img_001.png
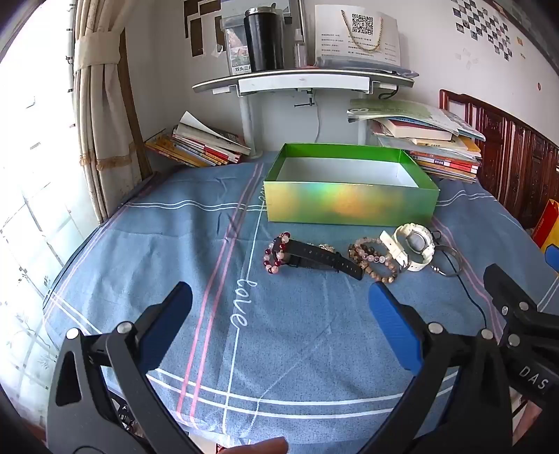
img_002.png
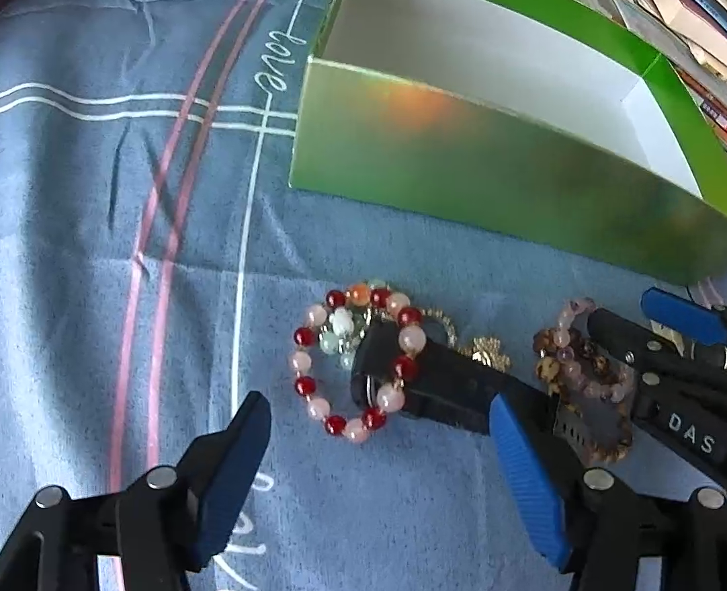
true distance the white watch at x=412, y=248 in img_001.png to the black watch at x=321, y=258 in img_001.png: 144 millimeters
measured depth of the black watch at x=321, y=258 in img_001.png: 237 millimeters
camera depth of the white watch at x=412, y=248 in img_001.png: 262 millimeters
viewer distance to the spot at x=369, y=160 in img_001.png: 445 millimeters
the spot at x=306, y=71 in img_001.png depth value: 316 millimeters
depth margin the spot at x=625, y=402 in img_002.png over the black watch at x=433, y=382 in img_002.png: 41 millimeters
